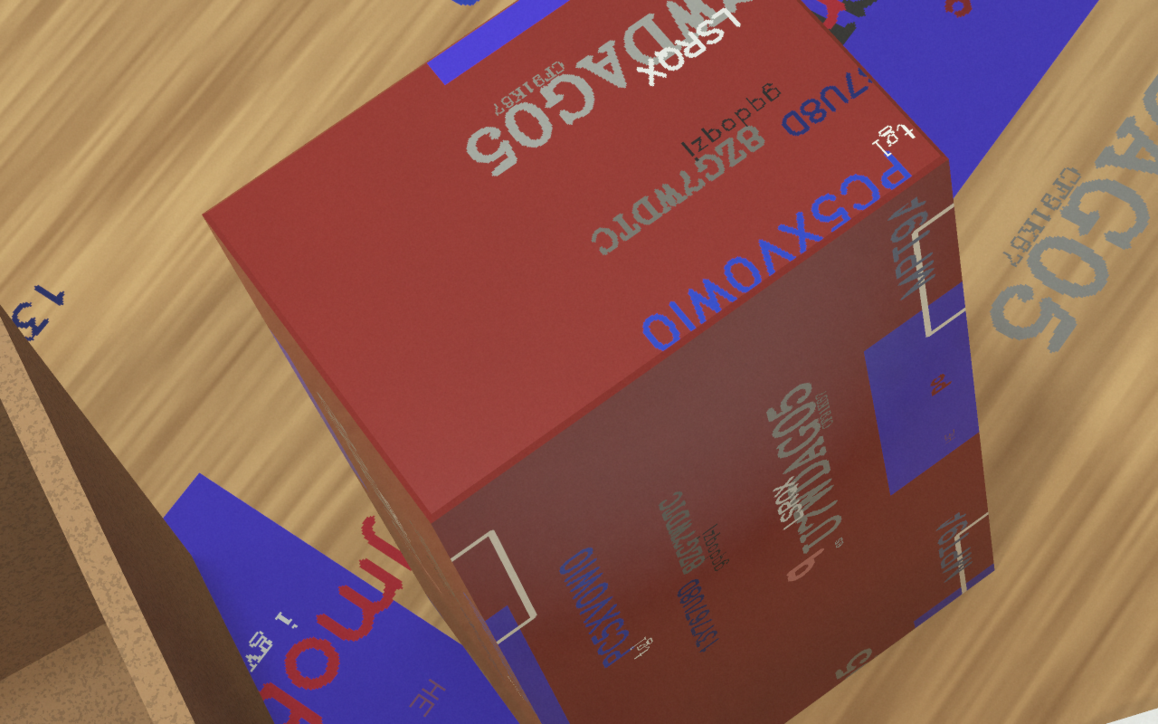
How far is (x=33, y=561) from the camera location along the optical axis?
54.8cm

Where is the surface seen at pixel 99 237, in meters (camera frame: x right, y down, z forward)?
(-0.105, -0.027, 0.625)

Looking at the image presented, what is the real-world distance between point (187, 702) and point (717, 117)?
12.2 cm

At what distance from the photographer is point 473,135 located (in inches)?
16.89

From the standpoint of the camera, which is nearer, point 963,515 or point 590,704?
point 590,704

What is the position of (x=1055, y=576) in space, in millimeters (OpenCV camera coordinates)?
(92, 42, 553)

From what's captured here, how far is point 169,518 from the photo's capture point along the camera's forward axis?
591 mm

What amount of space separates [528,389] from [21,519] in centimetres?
16.0

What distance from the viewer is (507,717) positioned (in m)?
0.559

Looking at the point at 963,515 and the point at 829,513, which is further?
the point at 963,515

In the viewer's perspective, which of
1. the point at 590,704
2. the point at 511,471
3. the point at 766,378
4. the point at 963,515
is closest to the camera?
the point at 511,471

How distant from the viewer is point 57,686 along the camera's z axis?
1.888 feet

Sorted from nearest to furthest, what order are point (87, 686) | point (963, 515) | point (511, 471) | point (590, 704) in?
point (511, 471) < point (590, 704) < point (963, 515) < point (87, 686)

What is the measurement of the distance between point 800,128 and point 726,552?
8.4 centimetres

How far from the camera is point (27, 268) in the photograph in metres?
0.624

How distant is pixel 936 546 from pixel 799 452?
0.076m

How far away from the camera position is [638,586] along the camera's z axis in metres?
0.461

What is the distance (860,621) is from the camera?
1.745ft

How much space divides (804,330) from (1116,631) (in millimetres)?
148

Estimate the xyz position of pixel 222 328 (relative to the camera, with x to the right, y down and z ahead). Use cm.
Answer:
(-7.6, -0.7, 60.9)

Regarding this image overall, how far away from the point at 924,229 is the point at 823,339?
0.023 m

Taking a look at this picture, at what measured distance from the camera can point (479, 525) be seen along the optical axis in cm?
41.2

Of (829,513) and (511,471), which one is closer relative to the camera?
(511,471)
